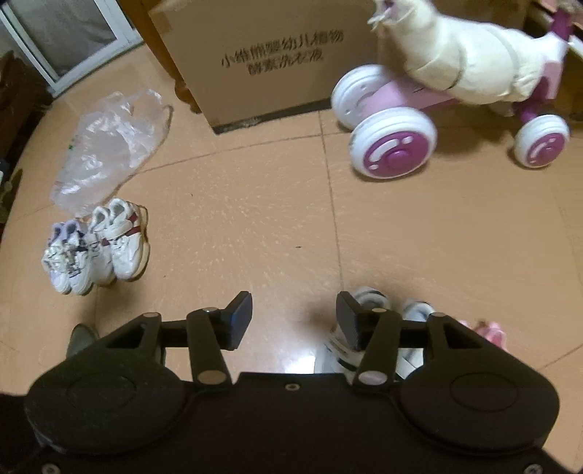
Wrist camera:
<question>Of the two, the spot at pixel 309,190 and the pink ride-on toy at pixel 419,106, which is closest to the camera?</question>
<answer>pink ride-on toy at pixel 419,106</answer>
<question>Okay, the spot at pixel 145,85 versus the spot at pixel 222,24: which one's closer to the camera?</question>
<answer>spot at pixel 222,24</answer>
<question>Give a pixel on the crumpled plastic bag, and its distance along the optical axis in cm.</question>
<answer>106,146, 49.1 centimeters</answer>
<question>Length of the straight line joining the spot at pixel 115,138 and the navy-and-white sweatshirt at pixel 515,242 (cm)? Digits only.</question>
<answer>not in frame</answer>
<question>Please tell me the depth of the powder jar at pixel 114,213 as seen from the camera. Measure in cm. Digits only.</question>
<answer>no powder jar in this image</answer>
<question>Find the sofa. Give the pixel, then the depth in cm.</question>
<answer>not in this picture</answer>
